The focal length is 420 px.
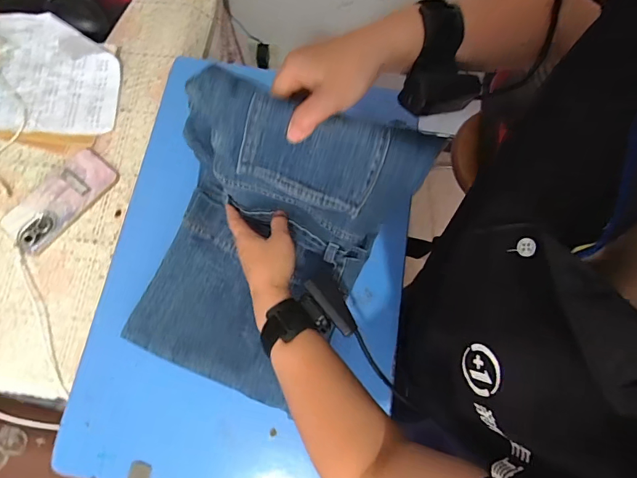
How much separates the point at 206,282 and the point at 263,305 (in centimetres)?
16.0

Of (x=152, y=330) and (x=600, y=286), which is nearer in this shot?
(x=600, y=286)

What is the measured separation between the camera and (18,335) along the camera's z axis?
0.56 m

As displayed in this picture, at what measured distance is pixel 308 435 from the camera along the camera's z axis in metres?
0.35

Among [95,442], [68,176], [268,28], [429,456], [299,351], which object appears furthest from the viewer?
[268,28]

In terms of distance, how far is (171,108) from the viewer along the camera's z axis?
0.66 m

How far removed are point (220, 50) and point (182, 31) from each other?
0.648 feet

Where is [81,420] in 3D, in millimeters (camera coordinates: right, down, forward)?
(-297, 227, 530)

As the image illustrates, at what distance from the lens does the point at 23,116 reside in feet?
2.10

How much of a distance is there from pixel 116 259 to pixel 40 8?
458 millimetres

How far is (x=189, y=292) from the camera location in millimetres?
537

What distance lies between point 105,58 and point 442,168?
113.2 cm

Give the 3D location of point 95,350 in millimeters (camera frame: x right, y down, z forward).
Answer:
(-302, 150, 567)

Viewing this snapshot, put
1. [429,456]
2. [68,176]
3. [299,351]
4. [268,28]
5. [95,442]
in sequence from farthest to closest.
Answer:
[268,28] → [68,176] → [95,442] → [299,351] → [429,456]

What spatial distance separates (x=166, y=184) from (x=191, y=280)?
0.605ft

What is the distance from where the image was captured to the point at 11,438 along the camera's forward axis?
0.82m

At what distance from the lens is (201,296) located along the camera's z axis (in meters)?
0.54

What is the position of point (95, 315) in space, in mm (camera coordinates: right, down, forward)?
(-310, 106, 581)

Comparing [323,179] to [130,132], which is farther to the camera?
[130,132]

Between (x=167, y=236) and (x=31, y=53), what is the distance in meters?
0.39

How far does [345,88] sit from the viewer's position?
336mm

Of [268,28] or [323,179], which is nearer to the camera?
[323,179]

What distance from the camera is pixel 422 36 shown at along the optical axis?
341mm
